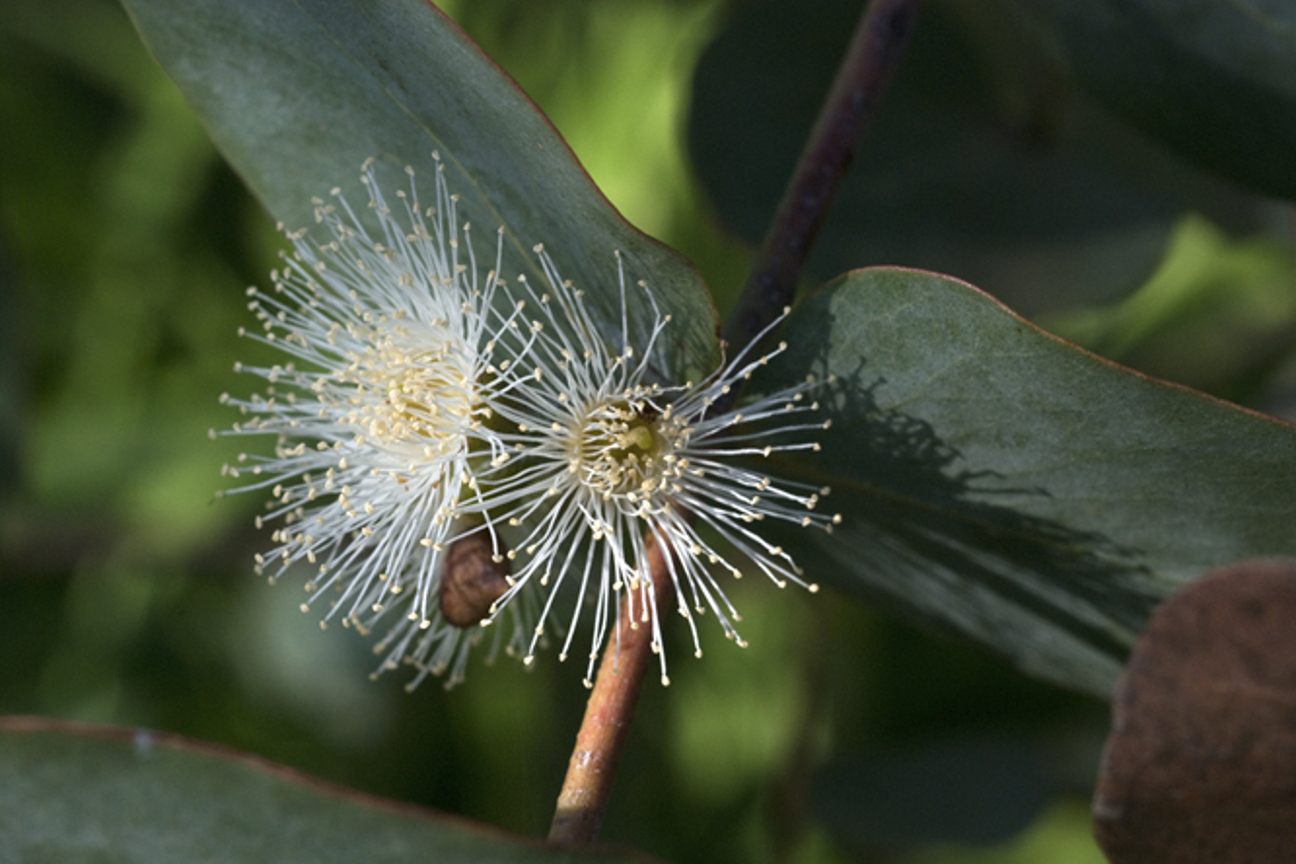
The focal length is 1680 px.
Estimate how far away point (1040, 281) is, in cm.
13.0
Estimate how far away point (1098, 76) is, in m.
0.102
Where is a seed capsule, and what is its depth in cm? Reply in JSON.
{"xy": [471, 578], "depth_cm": 9.0}
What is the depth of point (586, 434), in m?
0.097
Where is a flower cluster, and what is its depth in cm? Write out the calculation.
Pixel: (497, 446)
Edges: (246, 370), (812, 586)
Apparent size = sqrt((812 - 246)^2 + (586 - 370)^2) = 606 px
Actual size ≈ 3.5 cm
Depth = focal length * actual size / apparent size = 1680 * 3.5 / 606 = 9.7 cm
